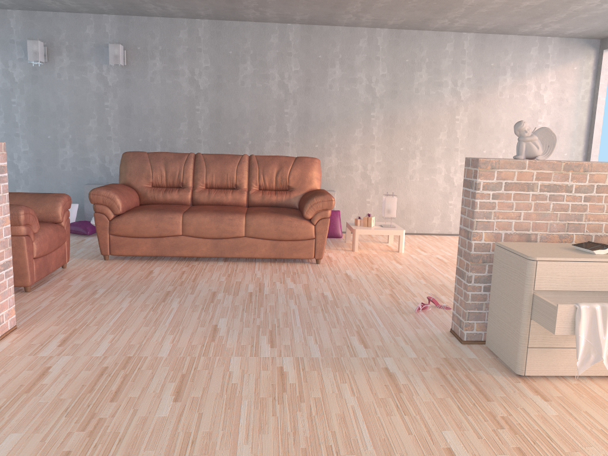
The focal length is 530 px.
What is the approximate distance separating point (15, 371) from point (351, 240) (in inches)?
164

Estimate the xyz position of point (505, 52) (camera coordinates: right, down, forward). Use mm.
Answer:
(2442, -2125, 6378)

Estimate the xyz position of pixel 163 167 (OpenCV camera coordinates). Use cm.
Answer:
(-142, -62, 534)

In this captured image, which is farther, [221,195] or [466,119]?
[466,119]

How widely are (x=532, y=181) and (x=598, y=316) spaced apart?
34.3 inches

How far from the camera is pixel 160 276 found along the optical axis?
4.24 meters

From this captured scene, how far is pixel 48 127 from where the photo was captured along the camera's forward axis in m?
6.16

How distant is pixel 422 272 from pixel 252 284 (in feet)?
5.16

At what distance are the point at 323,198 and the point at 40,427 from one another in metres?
3.15

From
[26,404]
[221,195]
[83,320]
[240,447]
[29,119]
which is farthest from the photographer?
[29,119]

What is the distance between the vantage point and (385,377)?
8.36 ft

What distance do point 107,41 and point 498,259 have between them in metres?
5.16

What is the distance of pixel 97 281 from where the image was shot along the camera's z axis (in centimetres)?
404

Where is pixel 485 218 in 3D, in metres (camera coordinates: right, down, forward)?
(1.01, -0.05, 2.91)

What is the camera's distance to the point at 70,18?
5.98 metres

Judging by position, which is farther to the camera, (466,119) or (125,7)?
(466,119)

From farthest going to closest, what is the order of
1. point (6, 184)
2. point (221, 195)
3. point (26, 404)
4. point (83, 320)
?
point (221, 195)
point (83, 320)
point (6, 184)
point (26, 404)

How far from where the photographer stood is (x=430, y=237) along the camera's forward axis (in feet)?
21.3

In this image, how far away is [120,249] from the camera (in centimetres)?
471

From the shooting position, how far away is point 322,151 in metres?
6.42

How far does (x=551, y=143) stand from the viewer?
115 inches

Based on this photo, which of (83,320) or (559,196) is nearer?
(559,196)

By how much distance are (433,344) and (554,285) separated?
77 centimetres
